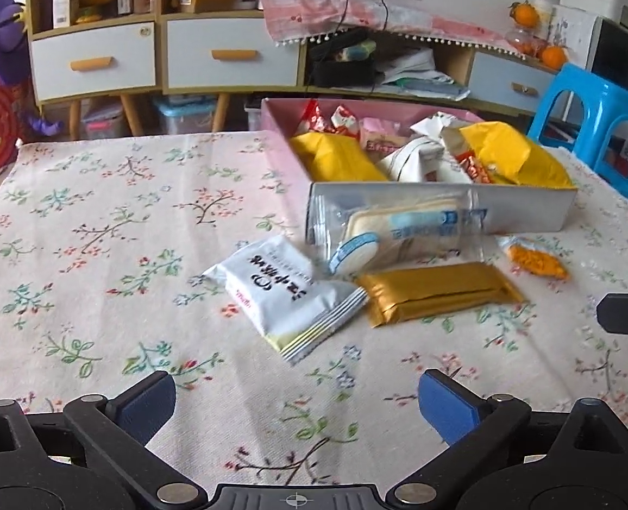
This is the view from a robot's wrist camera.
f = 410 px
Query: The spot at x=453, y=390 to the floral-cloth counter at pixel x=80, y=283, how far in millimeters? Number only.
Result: 222
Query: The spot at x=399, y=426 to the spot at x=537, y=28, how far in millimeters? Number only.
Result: 1683
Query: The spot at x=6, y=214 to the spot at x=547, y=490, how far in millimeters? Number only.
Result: 387
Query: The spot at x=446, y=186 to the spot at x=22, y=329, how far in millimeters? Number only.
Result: 285
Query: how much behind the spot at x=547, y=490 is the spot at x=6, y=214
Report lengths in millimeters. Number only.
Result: 226
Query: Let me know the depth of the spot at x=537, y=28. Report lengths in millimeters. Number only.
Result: 1244
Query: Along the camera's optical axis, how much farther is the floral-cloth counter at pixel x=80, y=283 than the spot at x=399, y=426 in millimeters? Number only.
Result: 53
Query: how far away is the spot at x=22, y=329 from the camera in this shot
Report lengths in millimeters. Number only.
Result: 188
